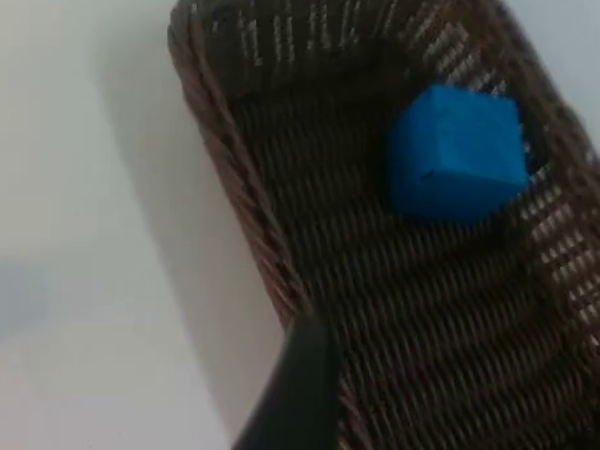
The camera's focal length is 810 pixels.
(1) Estimate the distance from the camera to the brown wicker basket located at [238, 158].
Solution: 35.6 cm
(2) To grasp the large blue block located at [455, 151], what opening width is needed?
Solution: 7.1 cm
(3) What depth would a depth sensor at the camera report for the large blue block located at [455, 151]?
Solution: 39.5 cm
